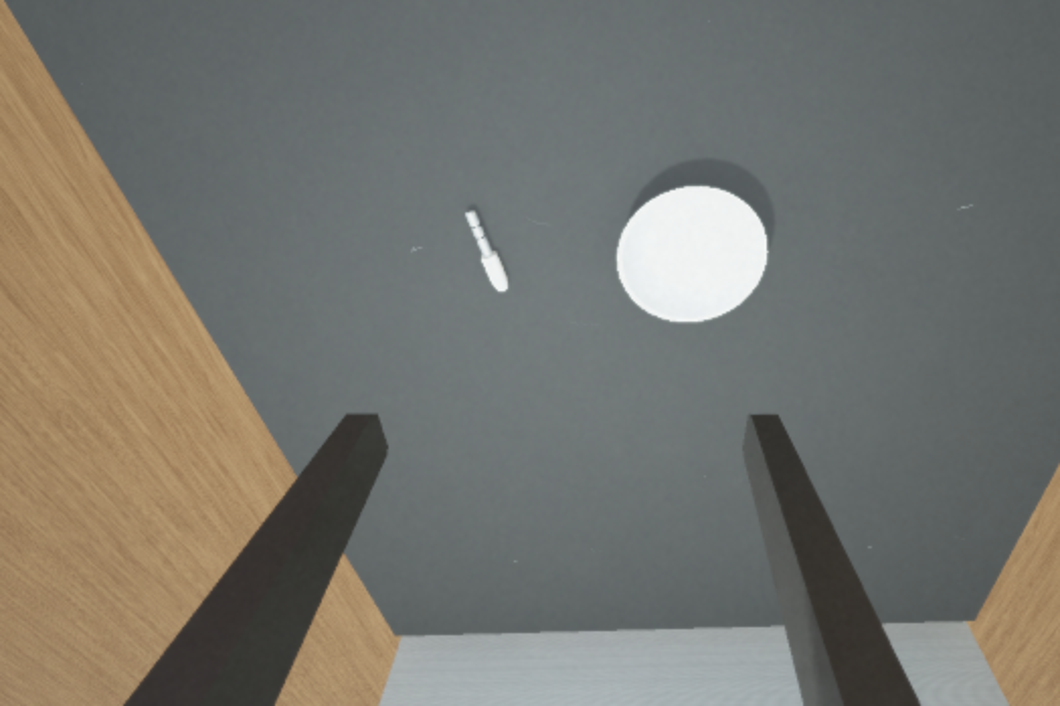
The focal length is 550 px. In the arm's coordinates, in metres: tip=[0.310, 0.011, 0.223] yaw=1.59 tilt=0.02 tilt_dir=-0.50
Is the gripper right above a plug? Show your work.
Plug: at (488, 253)
Going straight down, the gripper lands at: (605, 111)
Error right in the image ≈ -0.074 m
Error up in the image ≈ -0.082 m
Image right, in the arm's axes = (cos(yaw), sin(yaw)) = (cos(1.59), sin(1.59)) = (-0.019, 1.000)
Image up, in the arm's axes = (-sin(yaw), cos(yaw)) = (-1.000, -0.019)
Move = error right × image right + error up × image up = -0.074 × (-0.019, 1.000) + (-0.082) × (-1.000, -0.019) = (0.083, -0.072) m
Goal = tip + move = (0.310, 0.011) + (0.083, -0.072) = (0.393, -0.061) m
Length of the move = √(0.083² + (-0.072)²) = 0.110 m
Lined up (within 0.02 m)? 0.110 ≥ 0.02, so no
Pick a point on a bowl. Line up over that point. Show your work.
Bowl: at (692, 253)
Going straight down, the gripper lands at: (605, 111)
Error right in the image ≈ 0.053 m
Error up in the image ≈ -0.083 m
Image right, in the arm's axes = (cos(yaw), sin(yaw)) = (cos(1.59), sin(1.59)) = (-0.019, 1.000)
Image up, in the arm's axes = (-sin(yaw), cos(yaw)) = (-1.000, -0.019)
Move = error right × image right + error up × image up = 0.053 × (-0.019, 1.000) + (-0.083) × (-1.000, -0.019) = (0.082, 0.055) m
Goal = tip + move = (0.310, 0.011) + (0.082, 0.055) = (0.392, 0.066) m
Length of the move = √(0.082² + 0.055²) = 0.099 m
Lined up before moving (within 0.02 m)? 0.099 ≥ 0.02, so no
